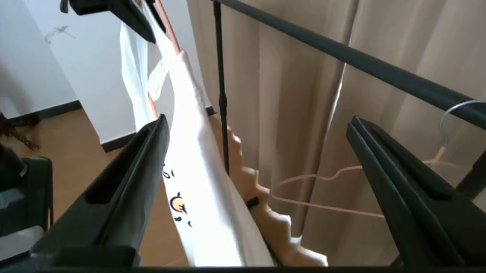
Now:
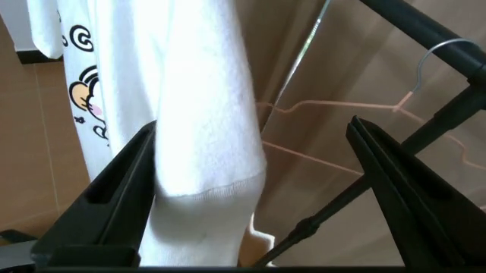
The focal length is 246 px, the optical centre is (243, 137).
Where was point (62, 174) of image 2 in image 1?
[143, 244]
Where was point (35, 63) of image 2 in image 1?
[113, 149]
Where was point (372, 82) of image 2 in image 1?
[415, 118]
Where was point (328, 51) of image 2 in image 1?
[362, 97]
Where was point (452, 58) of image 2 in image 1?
[470, 117]
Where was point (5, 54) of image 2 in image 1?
[93, 147]
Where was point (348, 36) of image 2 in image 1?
[378, 80]
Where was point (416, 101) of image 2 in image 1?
[469, 130]
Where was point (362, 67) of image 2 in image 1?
[401, 107]
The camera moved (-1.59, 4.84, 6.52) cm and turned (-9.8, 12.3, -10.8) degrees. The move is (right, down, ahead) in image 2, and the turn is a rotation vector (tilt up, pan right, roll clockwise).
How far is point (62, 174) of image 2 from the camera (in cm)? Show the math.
Same point in image 1: (143, 244)
Lens distortion: small
With the camera's turn undone = (143, 244) rotated by (9.8, -12.3, 10.8) degrees = (66, 180)
Shift in y = 180 - 174 = 6 px, too small to triangulate
Depth by eye ~ 118.2 cm
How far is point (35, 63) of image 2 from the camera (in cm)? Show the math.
Same point in image 1: (113, 149)
Lens distortion: too large to triangulate
Depth by eye ~ 154.8 cm
